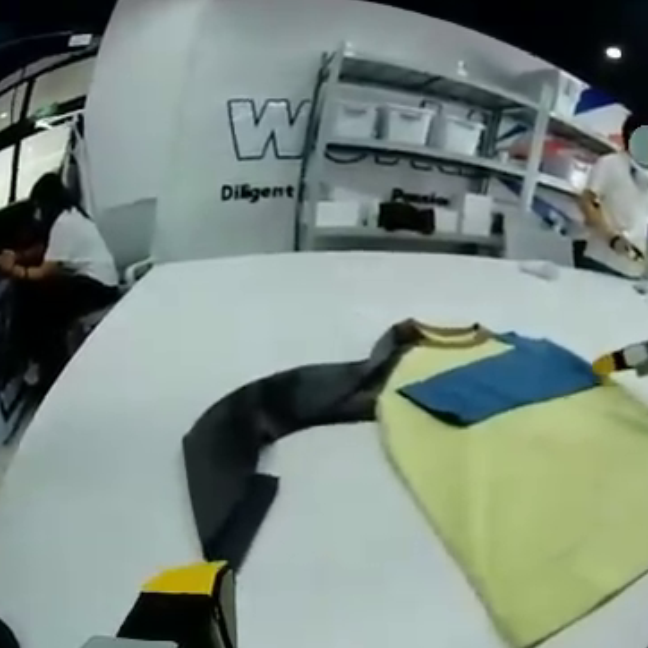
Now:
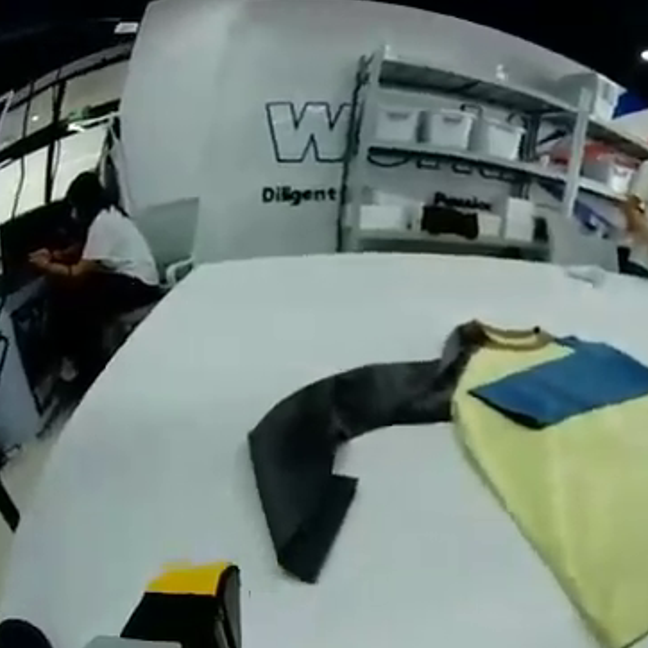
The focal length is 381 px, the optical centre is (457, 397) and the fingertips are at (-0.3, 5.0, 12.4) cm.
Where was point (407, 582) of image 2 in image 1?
[319, 578]
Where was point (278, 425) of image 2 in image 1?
[208, 428]
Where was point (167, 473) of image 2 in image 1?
[113, 477]
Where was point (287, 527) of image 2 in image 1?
[212, 528]
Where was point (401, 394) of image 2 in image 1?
[329, 395]
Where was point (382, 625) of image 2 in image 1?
[294, 619]
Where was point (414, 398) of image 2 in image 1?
[341, 398]
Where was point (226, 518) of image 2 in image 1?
[162, 519]
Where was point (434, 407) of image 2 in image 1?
[359, 406]
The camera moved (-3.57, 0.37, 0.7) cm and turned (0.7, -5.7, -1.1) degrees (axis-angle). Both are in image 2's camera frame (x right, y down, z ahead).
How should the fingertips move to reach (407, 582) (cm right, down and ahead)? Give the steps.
In image 1: (319, 578)
Lens distortion: too large to triangulate
Estimated depth ≈ 20.0 cm
Right of the camera ≈ -2.9 cm
Down from the camera ≈ 10.7 cm
Offset = (right, down, depth) − fingertips = (-2.9, 10.7, 20.0) − (-0.3, 5.0, 12.4) = (-2.6, 5.7, 7.6) cm
Between the fingers? no
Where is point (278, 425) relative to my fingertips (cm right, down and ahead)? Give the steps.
In image 1: (208, 428)
Lens distortion: too large to triangulate
Estimated depth ≈ 27.3 cm
Right of the camera ≈ -14.0 cm
Down from the camera ≈ 2.2 cm
Offset = (right, down, depth) − fingertips = (-14.0, 2.2, 27.3) − (-0.3, 5.0, 12.4) = (-13.7, -2.8, 14.9) cm
Between the fingers? no
